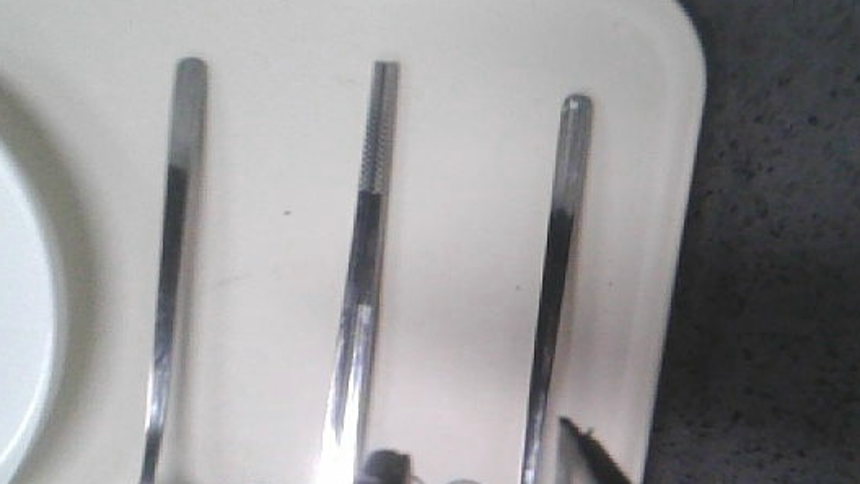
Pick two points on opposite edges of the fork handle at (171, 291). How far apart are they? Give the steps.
True size ≈ 12.6 cm
Endpoints: (158, 453), (192, 57)
Size in pixels = √((192 - 158)² + (453 - 57)²) = 397 px
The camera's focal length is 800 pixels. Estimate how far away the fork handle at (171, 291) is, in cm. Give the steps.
Depth = focal length × true size / size in pixels = 800 × 12.6 / 397 = 25.4 cm
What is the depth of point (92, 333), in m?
0.262
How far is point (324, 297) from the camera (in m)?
0.255
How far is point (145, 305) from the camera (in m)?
0.260
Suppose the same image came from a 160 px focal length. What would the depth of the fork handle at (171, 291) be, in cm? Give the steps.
Depth = focal length × true size / size in pixels = 160 × 12.6 / 397 = 5.1 cm
